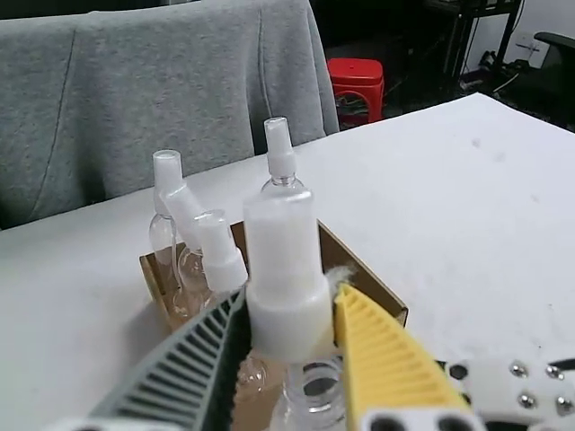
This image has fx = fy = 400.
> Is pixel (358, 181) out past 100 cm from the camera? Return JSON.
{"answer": false}
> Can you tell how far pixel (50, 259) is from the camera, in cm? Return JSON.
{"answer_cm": 41.0}
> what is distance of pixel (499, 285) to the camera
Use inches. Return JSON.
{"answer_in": 14.4}
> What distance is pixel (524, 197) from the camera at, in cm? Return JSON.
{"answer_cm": 47.1}
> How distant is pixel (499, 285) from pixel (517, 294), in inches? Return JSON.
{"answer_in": 0.6}
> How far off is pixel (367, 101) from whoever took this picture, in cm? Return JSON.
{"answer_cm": 155.7}
